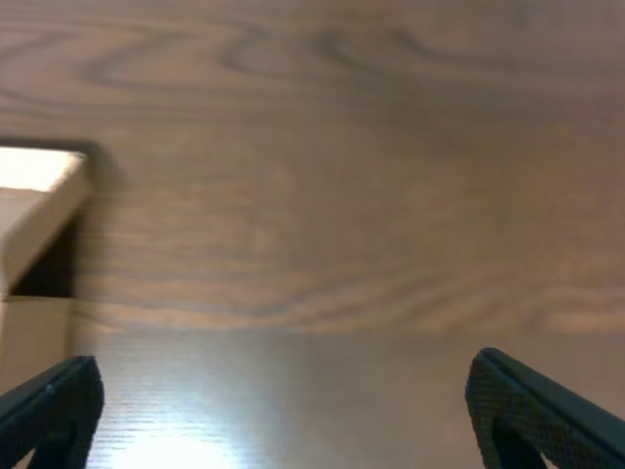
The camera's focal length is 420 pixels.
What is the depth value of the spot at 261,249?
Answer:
around 37.8 centimeters
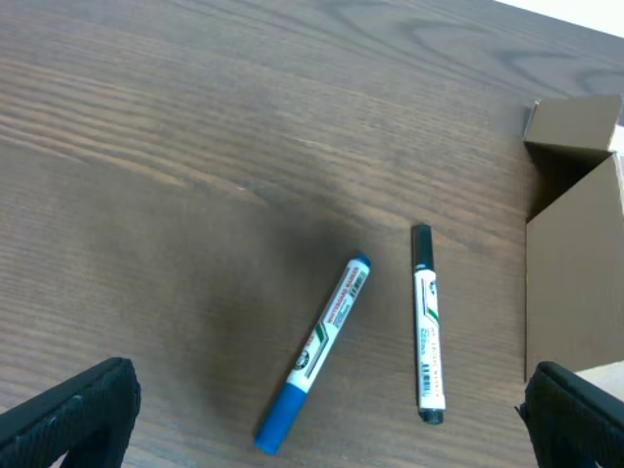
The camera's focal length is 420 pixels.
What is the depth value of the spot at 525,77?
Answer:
around 44.0 centimeters
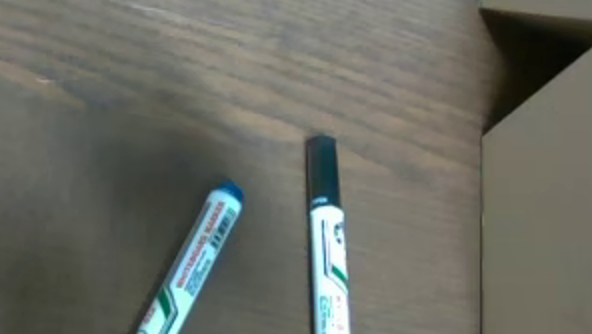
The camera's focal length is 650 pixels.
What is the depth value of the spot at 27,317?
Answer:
around 25.6 centimeters
